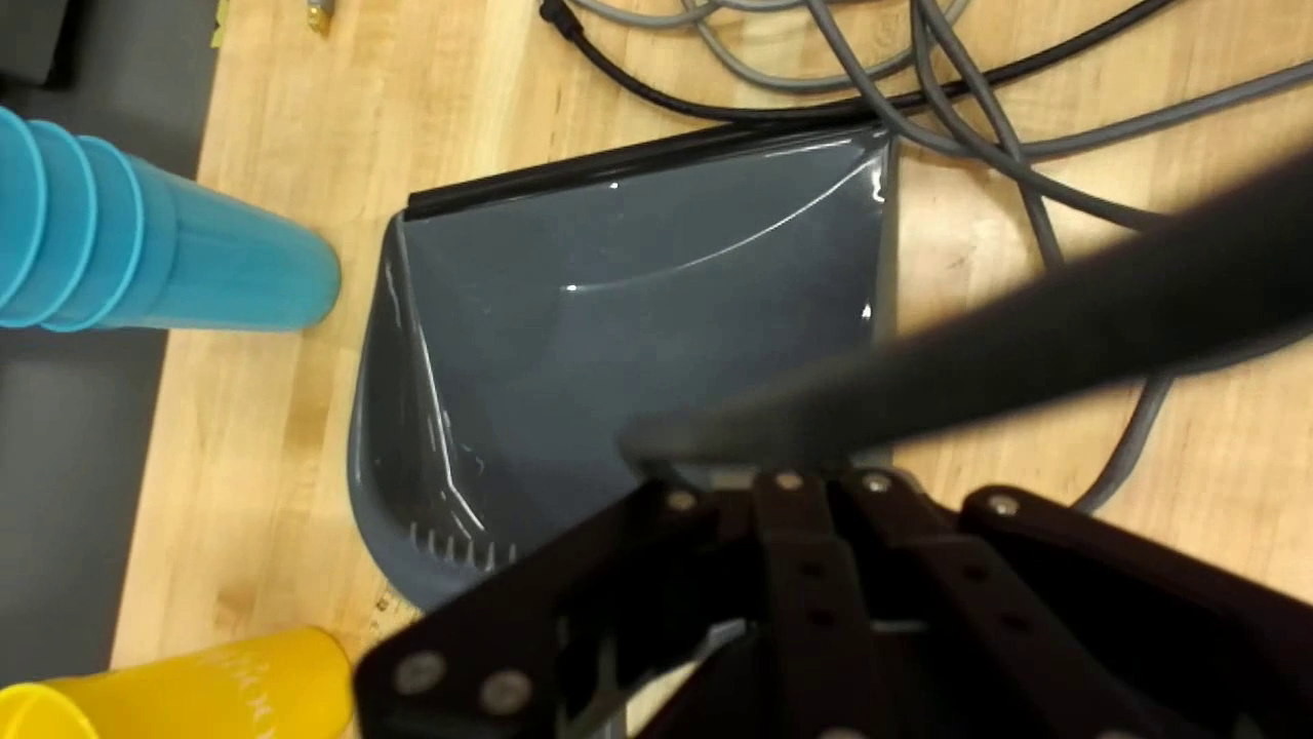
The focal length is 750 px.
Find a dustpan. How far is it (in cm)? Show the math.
Location: (615, 299)
Opposite edges: (348, 446), (884, 128)
Span in the image = sqrt((884 - 348)**2 + (446 - 128)**2) = 623 px
Real span ~ 25.7 cm
Depth = focal length * real span / span in the image = 750 * 25.7 / 623 = 30.9 cm
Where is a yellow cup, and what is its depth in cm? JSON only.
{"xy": [216, 688], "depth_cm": 30.9}
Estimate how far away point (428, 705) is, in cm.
7.9
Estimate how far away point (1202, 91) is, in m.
0.265
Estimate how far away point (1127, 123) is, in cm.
26.8
